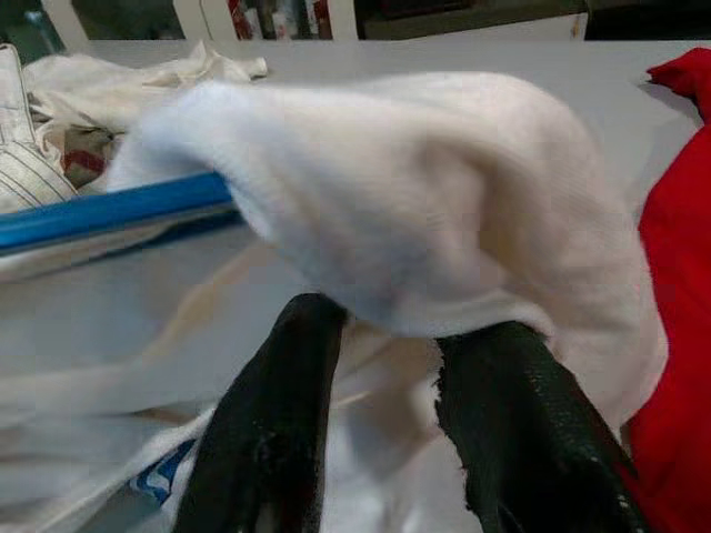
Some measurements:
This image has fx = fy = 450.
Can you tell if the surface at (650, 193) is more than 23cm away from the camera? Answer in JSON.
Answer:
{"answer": true}
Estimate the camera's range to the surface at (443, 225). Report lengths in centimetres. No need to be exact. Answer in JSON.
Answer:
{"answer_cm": 6}
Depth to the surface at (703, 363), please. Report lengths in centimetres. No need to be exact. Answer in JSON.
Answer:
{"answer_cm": 18}
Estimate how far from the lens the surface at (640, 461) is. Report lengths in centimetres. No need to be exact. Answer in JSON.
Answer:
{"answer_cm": 16}
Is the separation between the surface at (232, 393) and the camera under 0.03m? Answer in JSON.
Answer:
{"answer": false}
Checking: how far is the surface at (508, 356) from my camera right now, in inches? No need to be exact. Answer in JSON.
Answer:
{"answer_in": 3}
